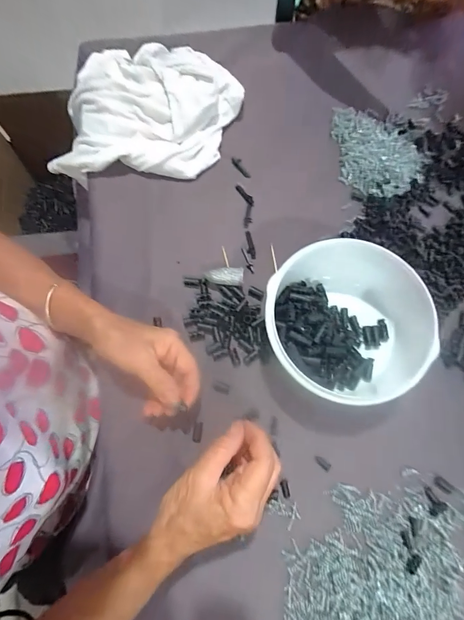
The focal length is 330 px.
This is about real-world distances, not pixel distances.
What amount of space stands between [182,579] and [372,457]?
231 mm

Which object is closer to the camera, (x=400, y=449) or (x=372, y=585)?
(x=372, y=585)

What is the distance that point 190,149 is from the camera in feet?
1.454

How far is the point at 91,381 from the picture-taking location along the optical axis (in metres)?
0.413

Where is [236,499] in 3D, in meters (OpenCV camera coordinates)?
(0.004, 0.145, 0.253)

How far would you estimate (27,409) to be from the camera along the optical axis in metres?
0.295

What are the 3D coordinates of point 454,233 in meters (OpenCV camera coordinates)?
(0.281, -0.097, 0.419)

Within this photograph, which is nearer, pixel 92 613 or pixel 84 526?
pixel 92 613

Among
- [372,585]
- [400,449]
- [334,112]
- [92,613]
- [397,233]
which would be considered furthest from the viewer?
[334,112]

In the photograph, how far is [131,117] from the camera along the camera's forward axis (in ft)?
1.477

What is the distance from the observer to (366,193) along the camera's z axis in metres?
0.443

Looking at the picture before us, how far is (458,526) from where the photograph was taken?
0.330 m

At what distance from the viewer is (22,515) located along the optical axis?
27.8cm

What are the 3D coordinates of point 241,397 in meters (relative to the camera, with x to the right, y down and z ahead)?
(0.010, 0.100, 0.376)

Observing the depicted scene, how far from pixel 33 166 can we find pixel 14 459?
2.869 feet

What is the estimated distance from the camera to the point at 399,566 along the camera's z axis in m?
0.315

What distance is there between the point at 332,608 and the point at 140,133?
577 mm

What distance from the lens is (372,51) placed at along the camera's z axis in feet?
1.692

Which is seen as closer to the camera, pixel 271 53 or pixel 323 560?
pixel 323 560

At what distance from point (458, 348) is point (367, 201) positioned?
0.213m

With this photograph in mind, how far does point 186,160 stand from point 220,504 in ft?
1.294

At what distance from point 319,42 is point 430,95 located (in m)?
0.185

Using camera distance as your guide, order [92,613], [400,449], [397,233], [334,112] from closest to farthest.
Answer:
[92,613]
[400,449]
[397,233]
[334,112]
